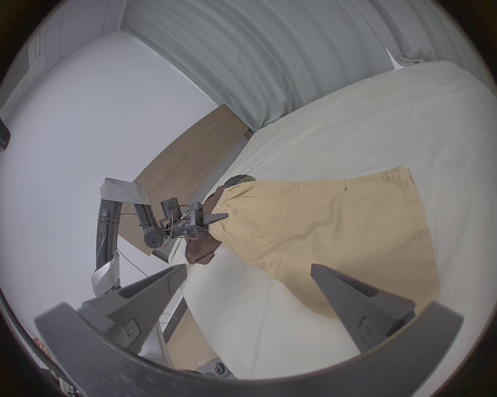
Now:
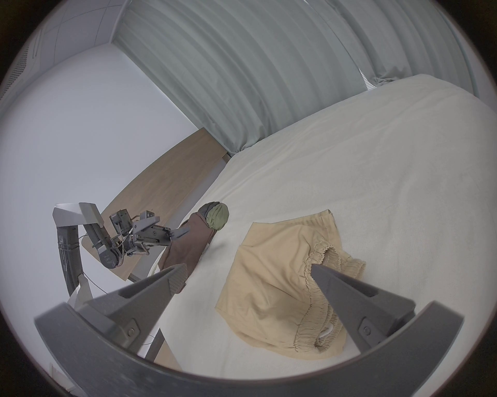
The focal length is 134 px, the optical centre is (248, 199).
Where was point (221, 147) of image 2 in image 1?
[242, 124]
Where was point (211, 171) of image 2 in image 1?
[233, 148]
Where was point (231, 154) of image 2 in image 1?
[252, 131]
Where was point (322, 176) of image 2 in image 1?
[357, 146]
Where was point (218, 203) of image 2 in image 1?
[245, 176]
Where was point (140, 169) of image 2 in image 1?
[162, 146]
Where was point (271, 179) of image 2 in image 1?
[302, 150]
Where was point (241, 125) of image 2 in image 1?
[264, 101]
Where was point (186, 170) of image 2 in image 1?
[208, 147]
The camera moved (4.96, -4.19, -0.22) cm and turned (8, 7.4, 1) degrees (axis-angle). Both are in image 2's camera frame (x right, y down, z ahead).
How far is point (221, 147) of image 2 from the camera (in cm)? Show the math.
In image 1: (242, 124)
Lens distortion: too large to triangulate
Estimated depth: about 142.2 cm
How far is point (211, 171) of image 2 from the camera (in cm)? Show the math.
In image 1: (233, 148)
Lens distortion: small
With the camera's turn undone = (233, 148) rotated by (-8, -7.4, -1) degrees = (215, 168)
Parallax in x = 215 - 211 = 4 px, too small to triangulate
Estimated depth: about 128.1 cm
